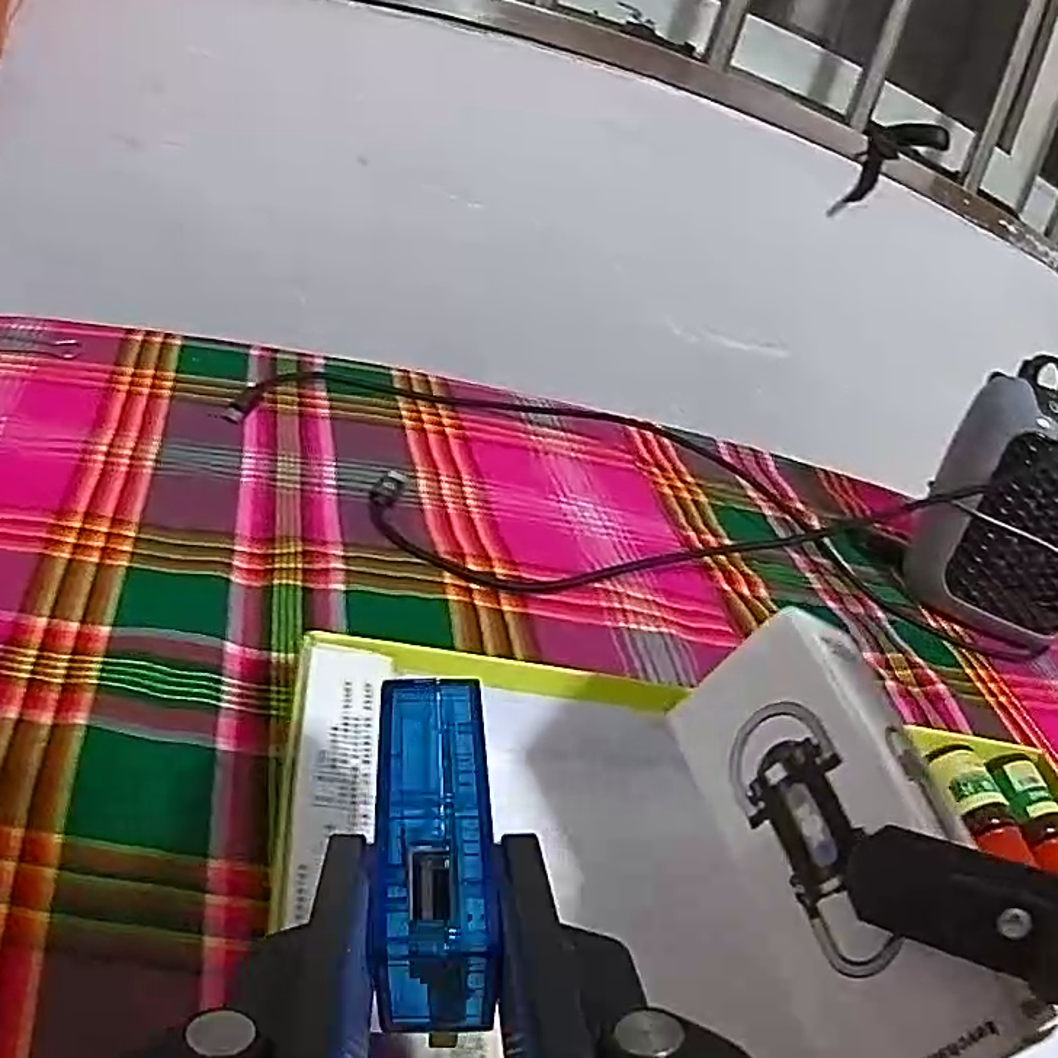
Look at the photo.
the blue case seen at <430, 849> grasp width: 1.6 cm
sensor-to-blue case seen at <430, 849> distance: 11.7 cm
